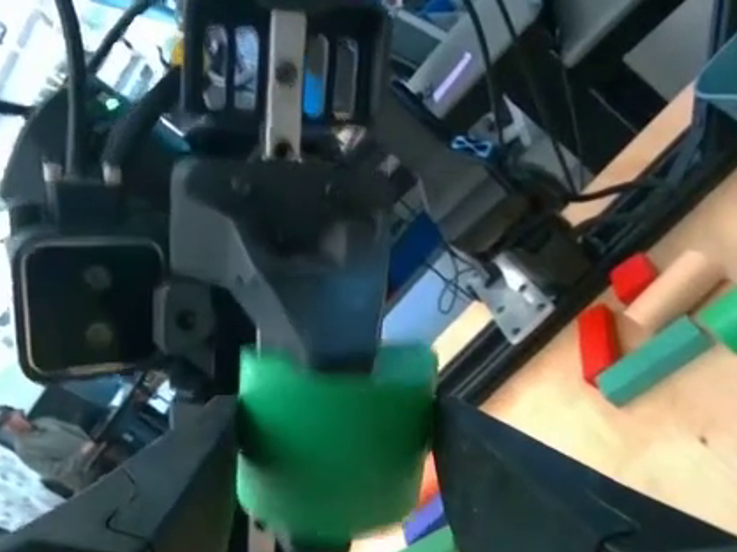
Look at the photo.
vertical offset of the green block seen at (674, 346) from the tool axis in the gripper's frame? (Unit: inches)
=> 3.4 down
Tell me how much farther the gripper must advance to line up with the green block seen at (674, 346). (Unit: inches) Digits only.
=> 9.8
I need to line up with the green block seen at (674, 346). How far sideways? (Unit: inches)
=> 9.4 to the right
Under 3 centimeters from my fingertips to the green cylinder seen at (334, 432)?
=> Yes.
